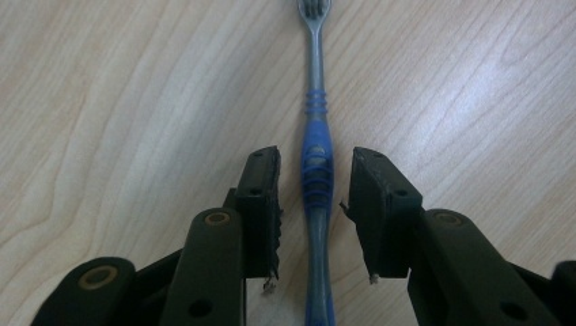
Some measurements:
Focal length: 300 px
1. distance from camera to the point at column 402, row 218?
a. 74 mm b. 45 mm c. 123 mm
a
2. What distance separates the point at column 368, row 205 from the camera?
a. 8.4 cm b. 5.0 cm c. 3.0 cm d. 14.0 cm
a
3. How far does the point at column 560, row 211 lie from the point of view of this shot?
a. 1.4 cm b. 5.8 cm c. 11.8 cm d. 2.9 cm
c
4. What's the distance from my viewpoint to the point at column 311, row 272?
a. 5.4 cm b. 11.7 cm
b
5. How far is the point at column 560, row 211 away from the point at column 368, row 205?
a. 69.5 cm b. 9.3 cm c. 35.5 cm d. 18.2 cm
b
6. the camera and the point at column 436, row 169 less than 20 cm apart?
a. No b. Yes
b
